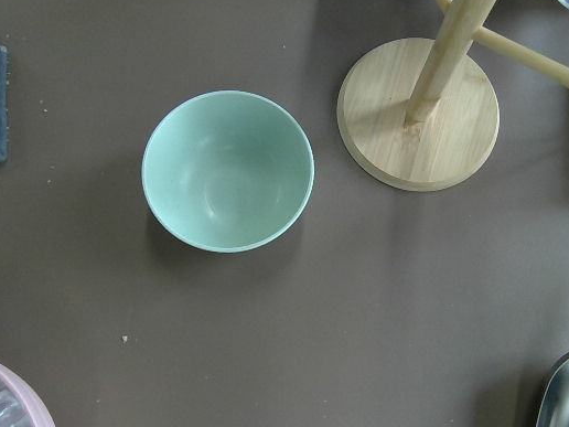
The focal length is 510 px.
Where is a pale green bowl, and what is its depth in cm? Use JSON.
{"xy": [229, 162], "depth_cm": 45.0}
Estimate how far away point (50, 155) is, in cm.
45.6
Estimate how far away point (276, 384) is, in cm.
42.1
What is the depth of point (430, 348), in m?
0.43
